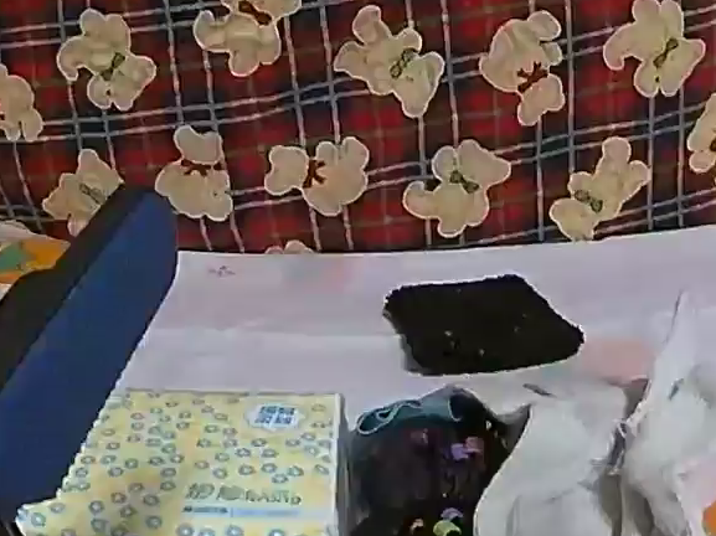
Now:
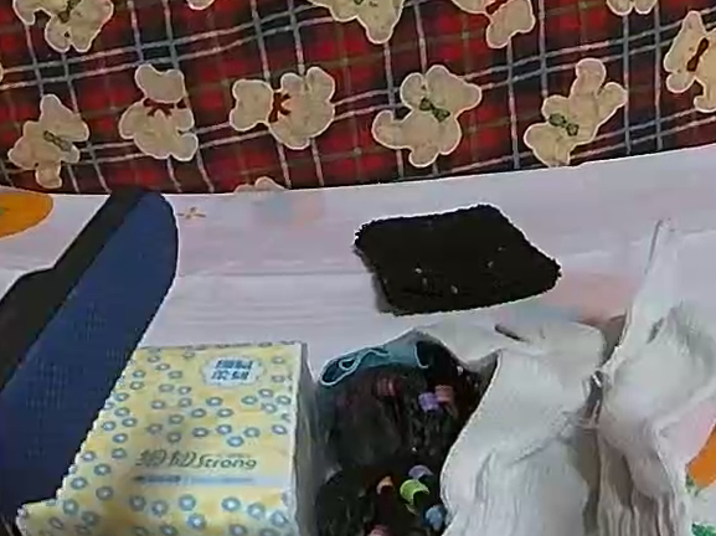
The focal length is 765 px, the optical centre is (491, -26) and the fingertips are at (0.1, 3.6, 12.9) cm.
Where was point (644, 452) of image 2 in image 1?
[664, 493]
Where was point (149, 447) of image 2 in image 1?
[196, 481]
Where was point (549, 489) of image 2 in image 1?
[574, 529]
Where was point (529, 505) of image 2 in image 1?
out of view
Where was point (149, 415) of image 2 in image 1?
[196, 452]
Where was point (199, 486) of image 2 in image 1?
[245, 518]
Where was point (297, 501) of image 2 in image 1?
[338, 535]
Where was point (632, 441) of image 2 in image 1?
[654, 483]
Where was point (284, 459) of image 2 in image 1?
[327, 496]
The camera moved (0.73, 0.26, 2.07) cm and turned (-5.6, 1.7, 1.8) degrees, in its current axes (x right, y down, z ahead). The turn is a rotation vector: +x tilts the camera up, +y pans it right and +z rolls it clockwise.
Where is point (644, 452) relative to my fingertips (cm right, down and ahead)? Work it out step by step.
Same point in image 1: (664, 493)
Lens distortion: too large to triangulate
Depth ≈ 15.6 cm
Right of the camera ≈ 3.7 cm
Down from the camera ≈ 11.6 cm
Offset = (right, down, depth) - fingertips = (3.7, 11.6, 15.6) - (0.1, 3.6, 12.9) = (3.6, 8.0, 2.7) cm
Between the fingers? no
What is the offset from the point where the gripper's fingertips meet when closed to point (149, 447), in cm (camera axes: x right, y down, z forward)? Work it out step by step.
Same point in image 1: (196, 481)
Lens distortion: too large to triangulate
Depth ≈ 16.7 cm
Right of the camera ≈ -9.5 cm
Down from the camera ≈ 13.2 cm
Offset = (right, down, depth) - fingertips = (-9.5, 13.2, 16.7) - (0.1, 3.6, 12.9) = (-9.6, 9.6, 3.8) cm
Between the fingers? no
